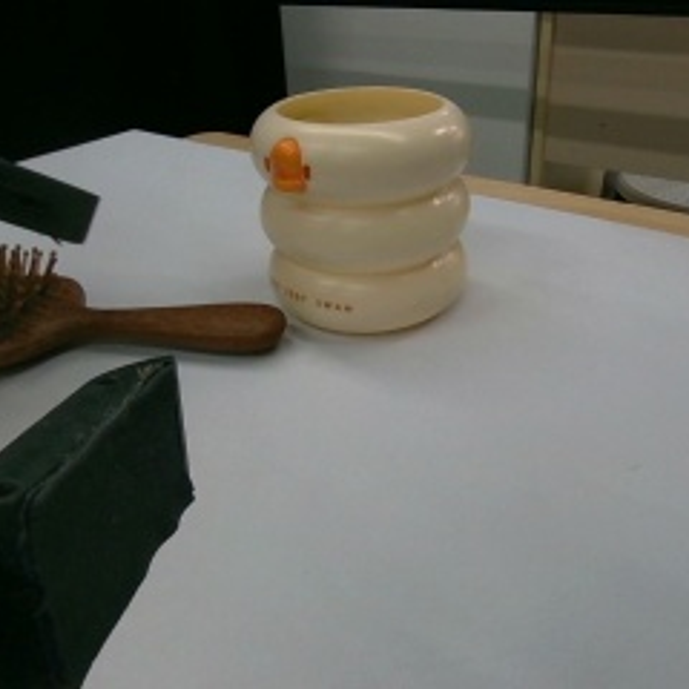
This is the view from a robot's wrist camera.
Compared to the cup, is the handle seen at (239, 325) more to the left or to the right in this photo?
left

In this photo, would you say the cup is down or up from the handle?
up

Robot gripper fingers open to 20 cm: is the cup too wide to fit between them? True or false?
false

